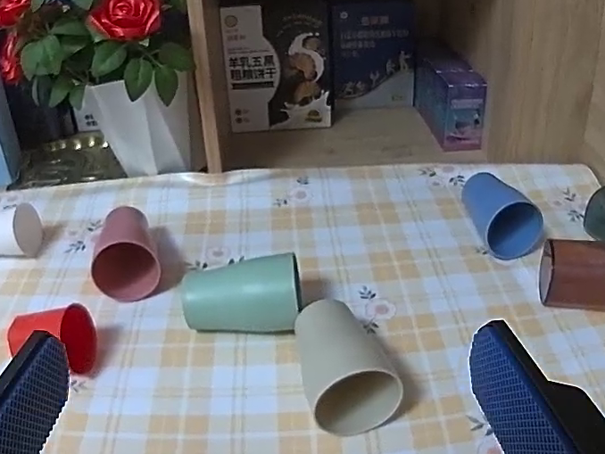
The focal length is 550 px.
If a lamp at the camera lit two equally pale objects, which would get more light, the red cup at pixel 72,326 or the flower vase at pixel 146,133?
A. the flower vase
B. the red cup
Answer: B
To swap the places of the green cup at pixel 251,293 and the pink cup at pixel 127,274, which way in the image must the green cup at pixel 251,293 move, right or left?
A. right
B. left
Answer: B
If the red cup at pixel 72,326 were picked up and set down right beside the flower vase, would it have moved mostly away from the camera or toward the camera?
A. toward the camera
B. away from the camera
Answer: B
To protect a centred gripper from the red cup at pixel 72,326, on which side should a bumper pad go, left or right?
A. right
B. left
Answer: B
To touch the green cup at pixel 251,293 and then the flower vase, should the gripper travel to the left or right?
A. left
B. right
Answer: A
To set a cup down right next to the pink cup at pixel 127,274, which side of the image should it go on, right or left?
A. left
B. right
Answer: A
